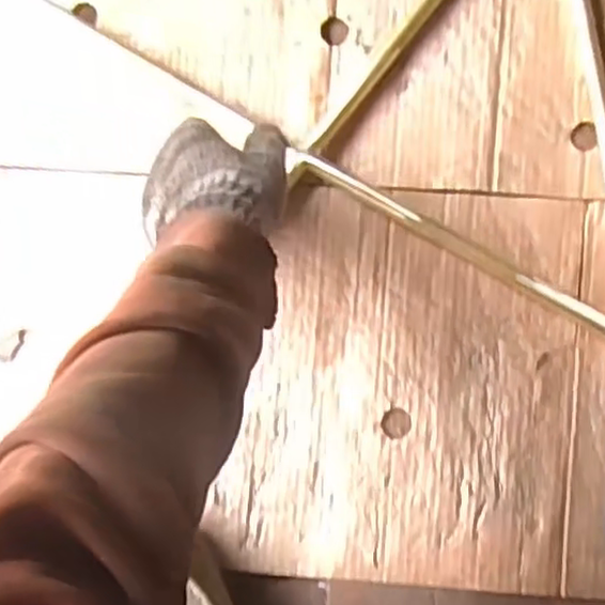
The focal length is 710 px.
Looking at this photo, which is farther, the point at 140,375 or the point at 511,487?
the point at 511,487

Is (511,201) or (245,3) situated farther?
(245,3)

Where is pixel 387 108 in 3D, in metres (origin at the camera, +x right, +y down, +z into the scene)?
(0.076, -0.158, 0.634)

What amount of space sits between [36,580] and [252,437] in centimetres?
38.9

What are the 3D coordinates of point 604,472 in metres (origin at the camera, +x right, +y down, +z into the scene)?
(0.251, 0.141, 0.546)

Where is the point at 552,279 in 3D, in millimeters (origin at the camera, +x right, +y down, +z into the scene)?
(212, -17, 586)

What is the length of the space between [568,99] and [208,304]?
0.391 meters

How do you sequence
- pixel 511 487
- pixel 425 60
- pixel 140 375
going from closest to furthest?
pixel 140 375
pixel 511 487
pixel 425 60

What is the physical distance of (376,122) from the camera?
0.635 meters

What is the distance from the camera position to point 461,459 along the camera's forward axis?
0.569m

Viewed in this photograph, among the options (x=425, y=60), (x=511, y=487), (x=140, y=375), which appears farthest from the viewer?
(x=425, y=60)

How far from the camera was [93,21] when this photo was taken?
0.683 metres

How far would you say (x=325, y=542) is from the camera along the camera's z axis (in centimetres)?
56.8

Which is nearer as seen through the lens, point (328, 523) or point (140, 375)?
point (140, 375)

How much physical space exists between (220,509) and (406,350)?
208 millimetres

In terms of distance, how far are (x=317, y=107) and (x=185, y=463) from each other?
1.368 feet

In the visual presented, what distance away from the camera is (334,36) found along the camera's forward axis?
0.656 m

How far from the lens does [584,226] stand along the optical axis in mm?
591

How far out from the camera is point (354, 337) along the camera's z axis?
607 millimetres

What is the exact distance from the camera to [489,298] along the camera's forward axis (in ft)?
1.943

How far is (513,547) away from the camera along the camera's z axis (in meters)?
0.545

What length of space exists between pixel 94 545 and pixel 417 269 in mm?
418

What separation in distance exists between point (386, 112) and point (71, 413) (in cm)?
43.5
